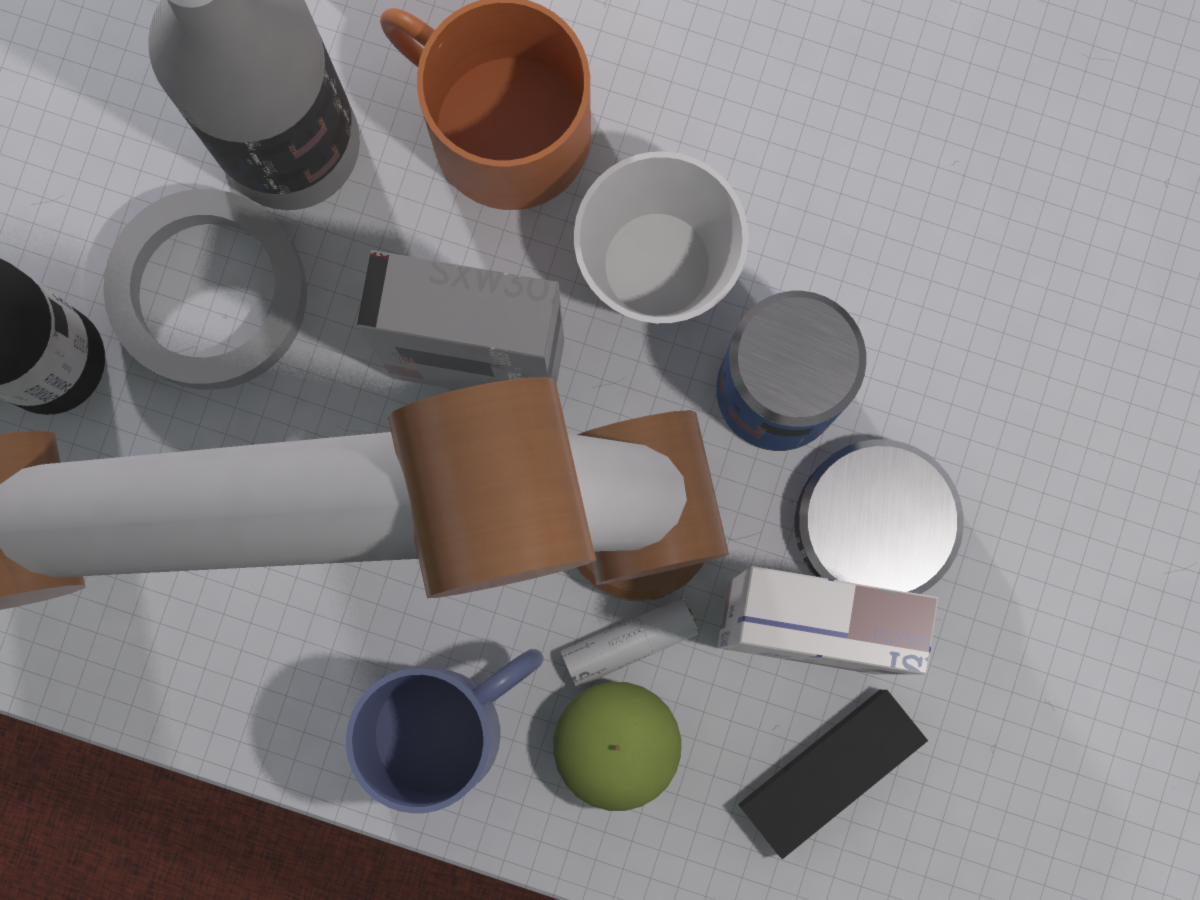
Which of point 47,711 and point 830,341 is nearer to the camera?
point 830,341

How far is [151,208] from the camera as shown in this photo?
1.145 m

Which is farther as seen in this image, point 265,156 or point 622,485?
point 265,156

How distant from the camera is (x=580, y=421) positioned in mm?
1158

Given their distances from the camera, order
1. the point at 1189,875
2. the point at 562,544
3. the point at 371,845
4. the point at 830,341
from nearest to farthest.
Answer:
1. the point at 562,544
2. the point at 830,341
3. the point at 1189,875
4. the point at 371,845

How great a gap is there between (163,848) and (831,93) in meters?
1.056

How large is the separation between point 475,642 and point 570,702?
0.226ft

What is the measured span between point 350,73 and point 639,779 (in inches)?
16.15

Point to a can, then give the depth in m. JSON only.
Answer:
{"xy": [880, 517], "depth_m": 1.117}

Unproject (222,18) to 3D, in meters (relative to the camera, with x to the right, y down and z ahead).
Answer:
(-0.159, -0.181, 0.913)

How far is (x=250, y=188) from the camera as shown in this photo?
3.700 ft

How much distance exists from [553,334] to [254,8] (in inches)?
8.07

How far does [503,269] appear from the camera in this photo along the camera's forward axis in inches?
45.91

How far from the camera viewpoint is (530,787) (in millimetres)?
1138

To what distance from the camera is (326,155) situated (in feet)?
3.613

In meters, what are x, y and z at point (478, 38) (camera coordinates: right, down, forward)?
(-0.063, -0.213, 1.127)

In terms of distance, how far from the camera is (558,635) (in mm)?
1146

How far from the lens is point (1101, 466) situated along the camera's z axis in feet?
3.791
